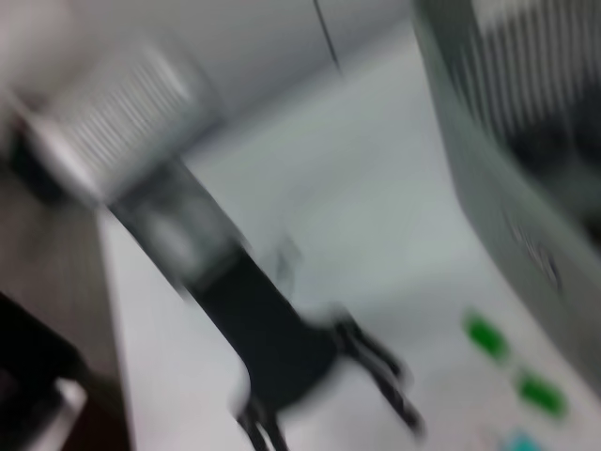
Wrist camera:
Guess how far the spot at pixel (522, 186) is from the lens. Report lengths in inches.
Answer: 13.0
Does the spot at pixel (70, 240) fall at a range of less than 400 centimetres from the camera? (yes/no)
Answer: Yes.
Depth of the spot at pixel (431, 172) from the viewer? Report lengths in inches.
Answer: 22.7
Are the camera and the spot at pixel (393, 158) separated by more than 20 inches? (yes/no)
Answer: Yes.
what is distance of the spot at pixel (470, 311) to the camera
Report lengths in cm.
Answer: 47.3
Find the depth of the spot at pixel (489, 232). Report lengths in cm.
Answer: 42.5
